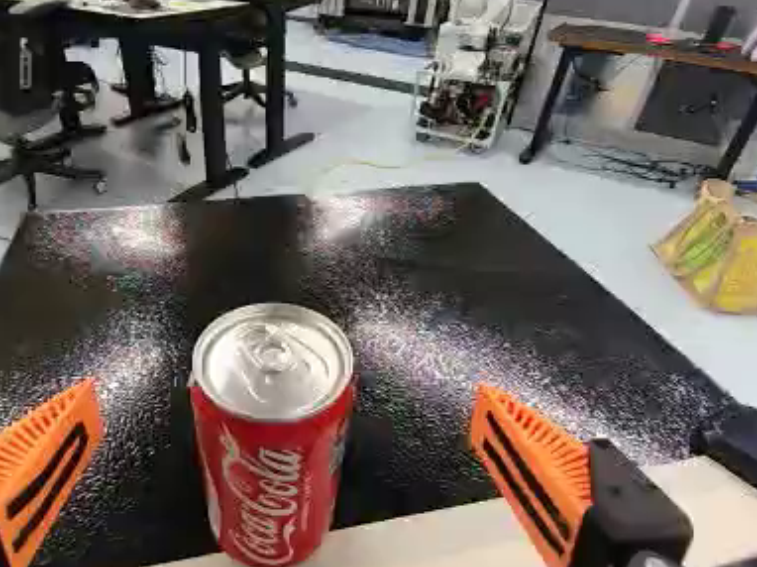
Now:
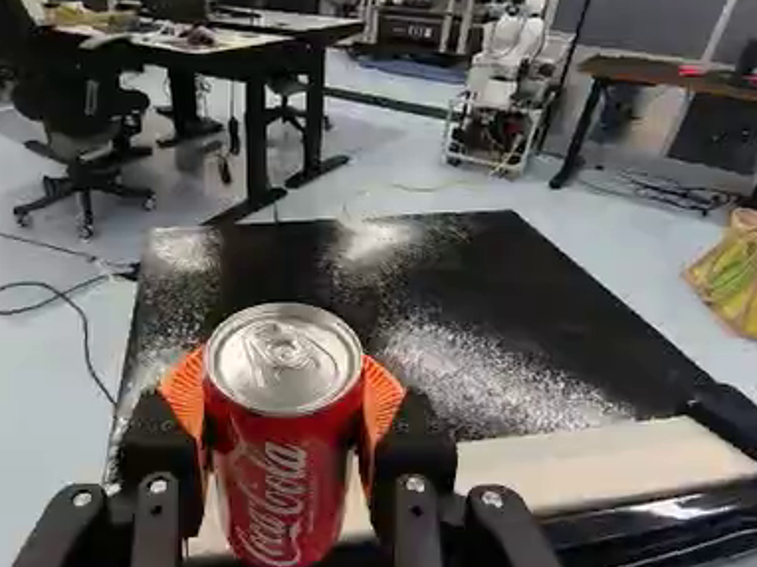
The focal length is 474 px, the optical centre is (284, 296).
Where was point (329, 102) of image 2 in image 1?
[293, 77]
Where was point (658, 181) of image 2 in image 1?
[626, 154]
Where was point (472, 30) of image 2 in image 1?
[440, 1]
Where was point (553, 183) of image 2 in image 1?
[522, 158]
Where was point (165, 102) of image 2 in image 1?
[118, 77]
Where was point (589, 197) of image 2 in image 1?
[557, 171]
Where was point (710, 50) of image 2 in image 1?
[678, 18]
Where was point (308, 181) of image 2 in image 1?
[271, 159]
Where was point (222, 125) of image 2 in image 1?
[180, 101]
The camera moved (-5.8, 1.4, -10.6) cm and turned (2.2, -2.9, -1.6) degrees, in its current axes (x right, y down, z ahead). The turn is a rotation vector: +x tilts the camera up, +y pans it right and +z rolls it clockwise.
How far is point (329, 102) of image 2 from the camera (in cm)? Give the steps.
In image 1: (293, 77)
Lens distortion: small
With the camera's turn undone = (293, 77) rotated by (-2.2, 2.9, 1.6) degrees = (322, 99)
Parallax in x = 322 - 329 = -7 px, too small to triangulate
Depth: about 418.7 cm
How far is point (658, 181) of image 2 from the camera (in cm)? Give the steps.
In image 1: (626, 154)
Lens distortion: small
With the camera's turn undone = (626, 154) rotated by (-2.2, 2.9, 1.6) degrees = (664, 179)
Parallax in x = 664 - 658 = 6 px, too small to triangulate
Depth: about 291.0 cm
